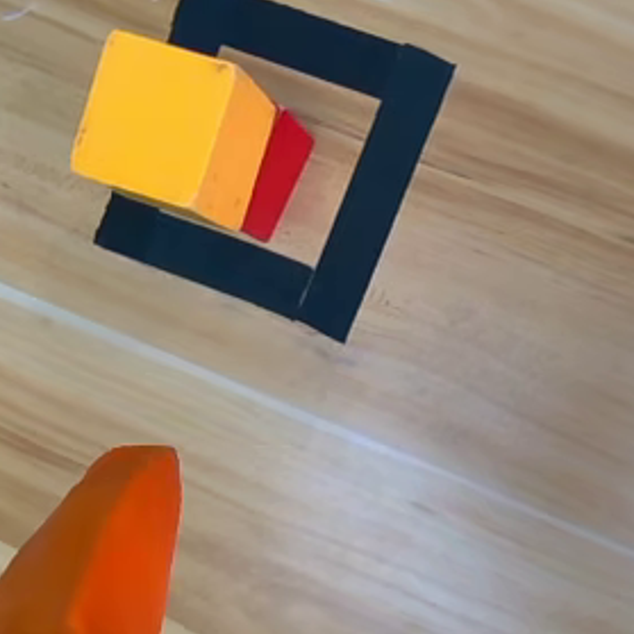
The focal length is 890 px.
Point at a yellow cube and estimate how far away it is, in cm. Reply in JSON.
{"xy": [157, 126], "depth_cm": 23.8}
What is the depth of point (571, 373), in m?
0.303
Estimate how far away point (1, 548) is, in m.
0.339
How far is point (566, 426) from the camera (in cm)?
30.4
